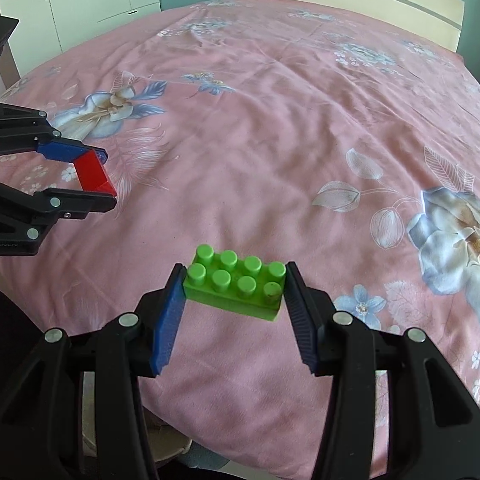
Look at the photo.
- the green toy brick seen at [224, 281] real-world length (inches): 1.6
